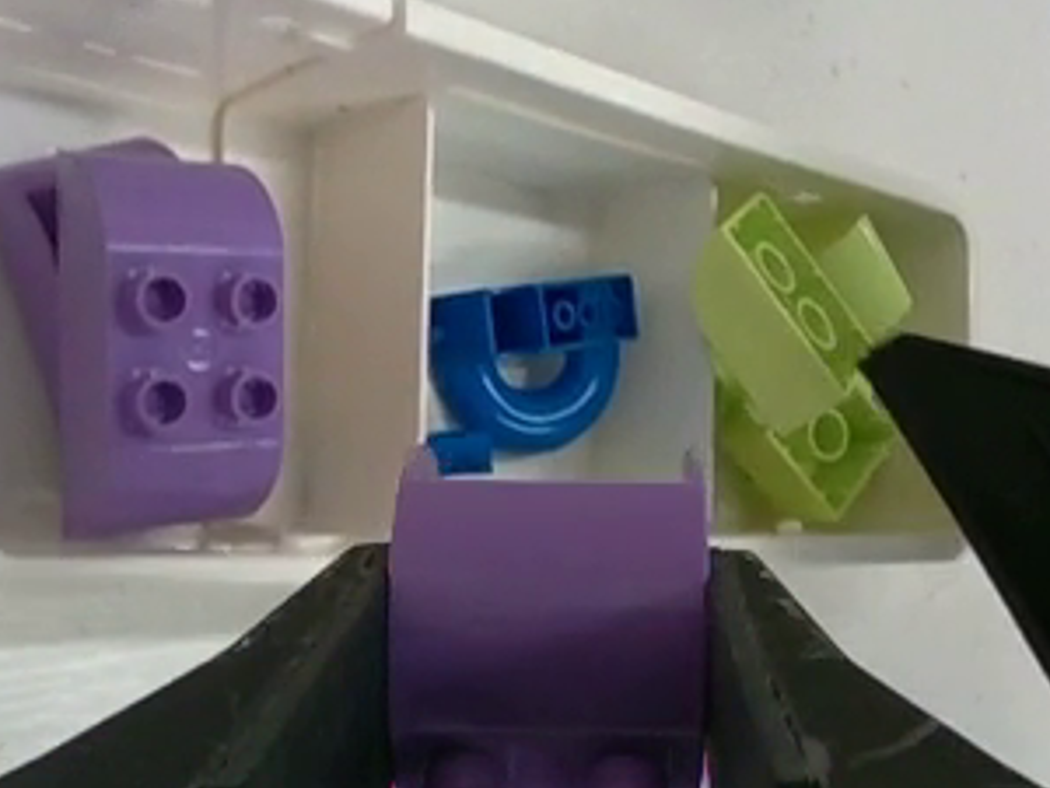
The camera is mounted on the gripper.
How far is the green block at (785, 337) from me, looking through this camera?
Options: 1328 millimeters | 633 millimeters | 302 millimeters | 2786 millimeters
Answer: 302 millimeters
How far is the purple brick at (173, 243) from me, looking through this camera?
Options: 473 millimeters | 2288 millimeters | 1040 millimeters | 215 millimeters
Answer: 215 millimeters
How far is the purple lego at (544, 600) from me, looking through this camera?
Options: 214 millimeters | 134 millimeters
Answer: 134 millimeters
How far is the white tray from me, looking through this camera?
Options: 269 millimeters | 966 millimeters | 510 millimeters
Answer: 269 millimeters
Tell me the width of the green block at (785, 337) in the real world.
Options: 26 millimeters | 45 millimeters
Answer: 45 millimeters
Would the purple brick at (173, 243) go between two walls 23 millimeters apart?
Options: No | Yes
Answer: No
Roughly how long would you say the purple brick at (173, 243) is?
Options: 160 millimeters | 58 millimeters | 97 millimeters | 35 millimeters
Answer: 58 millimeters
